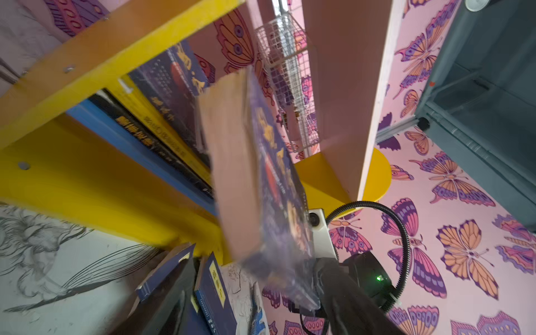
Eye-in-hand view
**Question:** In this image, should the gripper shift left or right to narrow the gap between itself and the yellow book near (123, 88)?
**Answer:** left

**Question:** Hey, are your fingertips off to the left of the dark book near (103, 99)? Reply YES or NO.
**Answer:** NO

